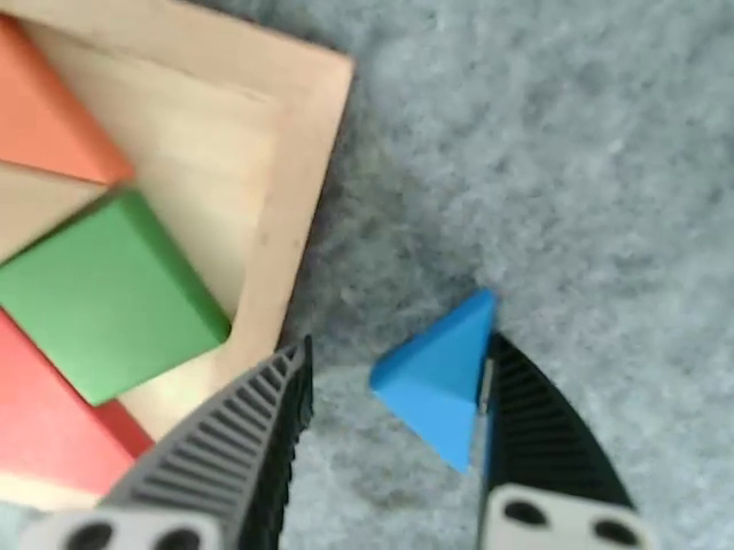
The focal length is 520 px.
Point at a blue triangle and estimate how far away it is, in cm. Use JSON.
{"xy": [436, 372], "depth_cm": 11.1}
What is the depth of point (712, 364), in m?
0.121
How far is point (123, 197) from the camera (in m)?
0.094
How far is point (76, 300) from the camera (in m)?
0.102
